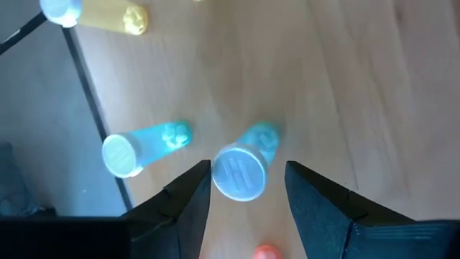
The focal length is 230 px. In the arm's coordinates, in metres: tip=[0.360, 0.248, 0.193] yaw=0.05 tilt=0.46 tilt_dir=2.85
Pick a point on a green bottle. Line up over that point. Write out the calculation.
Green bottle: pixel (241, 170)
Going straight down, the gripper lands at: (253, 172)
Error right in the picture ≈ -0.001 m
Error up in the picture ≈ 0.004 m
Picture right, in the arm's axes = (cos(yaw), sin(yaw)) = (cos(0.05), sin(0.05)) = (0.999, 0.050)
Picture up, in the arm's axes = (-sin(yaw), cos(yaw)) = (-0.050, 0.999)
Move = error right × picture right + error up × picture up = -0.001 × (0.999, 0.050) + 0.004 × (-0.050, 0.999) = (-0.001, 0.004) m
Target = tip + move = (0.360, 0.248) + (-0.001, 0.004) = (0.359, 0.252) m
Length of the move = √((-0.001)² + 0.004²) = 0.004 m
Lined up already (within 0.02 m)? 0.004 < 0.02, so yes
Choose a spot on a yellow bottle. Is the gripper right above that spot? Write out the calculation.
Yellow bottle: pixel (100, 14)
Going straight down, the gripper lands at: (253, 172)
Error right in the picture ≈ -0.108 m
Error up in the picture ≈ 0.084 m
Picture right, in the arm's axes = (cos(yaw), sin(yaw)) = (cos(0.05), sin(0.05)) = (0.999, 0.050)
Picture up, in the arm's axes = (-sin(yaw), cos(yaw)) = (-0.050, 0.999)
Move = error right × picture right + error up × picture up = -0.108 × (0.999, 0.050) + 0.084 × (-0.050, 0.999) = (-0.112, 0.079) m
Target = tip + move = (0.360, 0.248) + (-0.112, 0.079) = (0.248, 0.327) m
Length of the move = √((-0.112)² + 0.079²) = 0.137 m
Lined up (within 0.02 m)? 0.137 ≥ 0.02, so no
